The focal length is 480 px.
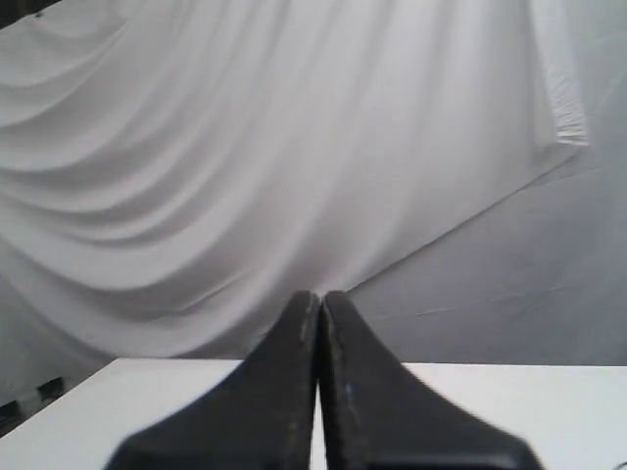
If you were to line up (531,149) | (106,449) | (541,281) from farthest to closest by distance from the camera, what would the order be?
(541,281), (531,149), (106,449)

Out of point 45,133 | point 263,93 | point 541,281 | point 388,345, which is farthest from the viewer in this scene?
point 45,133

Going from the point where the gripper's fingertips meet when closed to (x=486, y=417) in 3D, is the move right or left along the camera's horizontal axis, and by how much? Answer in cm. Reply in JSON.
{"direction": "right", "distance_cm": 22.1}

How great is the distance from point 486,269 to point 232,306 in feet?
2.409

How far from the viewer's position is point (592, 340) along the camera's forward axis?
1.106m

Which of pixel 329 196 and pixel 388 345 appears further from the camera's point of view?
pixel 388 345

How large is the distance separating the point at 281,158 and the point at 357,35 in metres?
0.347

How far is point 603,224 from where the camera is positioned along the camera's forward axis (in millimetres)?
1020

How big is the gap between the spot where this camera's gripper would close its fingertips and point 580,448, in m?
0.556

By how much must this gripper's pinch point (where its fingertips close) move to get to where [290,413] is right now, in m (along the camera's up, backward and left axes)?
(0.008, 0.057, 0.004)

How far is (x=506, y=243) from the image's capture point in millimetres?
1112

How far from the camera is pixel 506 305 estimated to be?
1.162m

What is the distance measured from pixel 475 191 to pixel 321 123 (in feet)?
1.279

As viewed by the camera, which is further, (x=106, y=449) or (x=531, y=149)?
(x=531, y=149)

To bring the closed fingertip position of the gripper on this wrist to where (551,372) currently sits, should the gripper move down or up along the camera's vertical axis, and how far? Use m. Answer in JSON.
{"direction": "down", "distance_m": 0.184}

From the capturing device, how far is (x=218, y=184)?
1.334m

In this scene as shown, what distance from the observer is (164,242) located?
1.466 meters

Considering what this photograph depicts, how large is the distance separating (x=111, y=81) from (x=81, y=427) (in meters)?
0.890

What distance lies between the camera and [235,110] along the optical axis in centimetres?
124.2

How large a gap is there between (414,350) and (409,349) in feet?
0.043

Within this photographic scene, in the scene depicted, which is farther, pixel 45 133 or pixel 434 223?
pixel 45 133

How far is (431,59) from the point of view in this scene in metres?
1.030

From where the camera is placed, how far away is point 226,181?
1322mm

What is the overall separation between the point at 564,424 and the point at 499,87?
66.3 centimetres

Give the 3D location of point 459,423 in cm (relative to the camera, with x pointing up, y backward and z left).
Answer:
(-2.6, -6.1, -1.8)

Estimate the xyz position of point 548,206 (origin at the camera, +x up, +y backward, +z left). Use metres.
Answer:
(0.022, -1.050, -0.508)

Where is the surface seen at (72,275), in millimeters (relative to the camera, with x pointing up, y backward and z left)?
(-200, -1630, 806)
